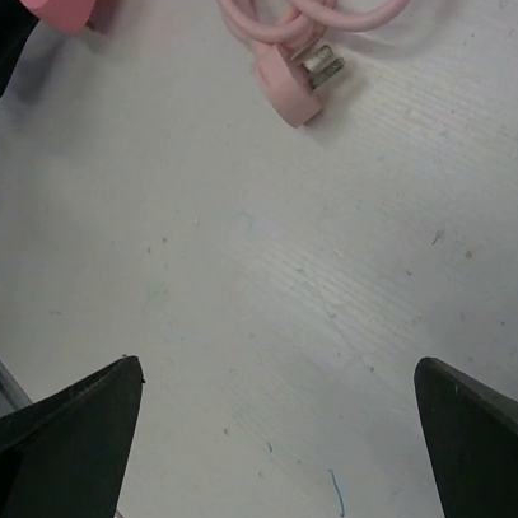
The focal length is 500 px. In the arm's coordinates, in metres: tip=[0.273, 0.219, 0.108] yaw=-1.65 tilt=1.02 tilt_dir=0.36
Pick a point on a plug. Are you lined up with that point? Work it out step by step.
Plug: at (290, 79)
Spot straight below the gripper: (399, 350)
Offset right in the picture ≈ -0.042 m
Offset up in the picture ≈ 0.124 m
Picture right, in the arm's axes = (cos(yaw), sin(yaw)) = (cos(-1.65), sin(-1.65)) = (-0.079, -0.997)
Picture up, in the arm's axes = (-sin(yaw), cos(yaw)) = (0.997, -0.079)
Move = offset right × picture right + offset up × picture up = -0.042 × (-0.079, -0.997) + 0.124 × (0.997, -0.079) = (0.127, 0.032) m
Goal = tip + move = (0.273, 0.219) + (0.127, 0.032) = (0.400, 0.251) m
Distance to move = √(0.127² + 0.032²) = 0.131 m
Lined up (within 0.02 m)? 0.131 ≥ 0.02, so no
